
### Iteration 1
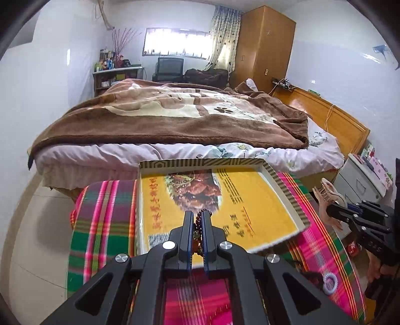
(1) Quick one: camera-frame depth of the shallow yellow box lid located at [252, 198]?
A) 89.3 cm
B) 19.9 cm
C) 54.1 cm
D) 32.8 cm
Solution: D

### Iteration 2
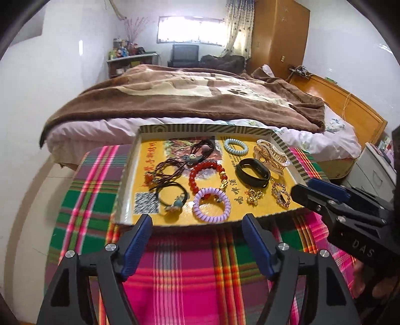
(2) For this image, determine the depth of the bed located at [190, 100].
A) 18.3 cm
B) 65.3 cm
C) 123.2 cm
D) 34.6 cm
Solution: B
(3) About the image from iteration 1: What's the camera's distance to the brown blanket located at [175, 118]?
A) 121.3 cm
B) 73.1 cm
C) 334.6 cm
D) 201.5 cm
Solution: B
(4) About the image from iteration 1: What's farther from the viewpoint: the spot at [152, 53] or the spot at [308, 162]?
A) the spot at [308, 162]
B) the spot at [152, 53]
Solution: B
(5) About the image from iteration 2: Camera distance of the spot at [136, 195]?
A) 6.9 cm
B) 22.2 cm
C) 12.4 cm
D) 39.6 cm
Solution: B
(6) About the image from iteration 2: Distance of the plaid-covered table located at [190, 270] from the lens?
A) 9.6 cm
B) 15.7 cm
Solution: B
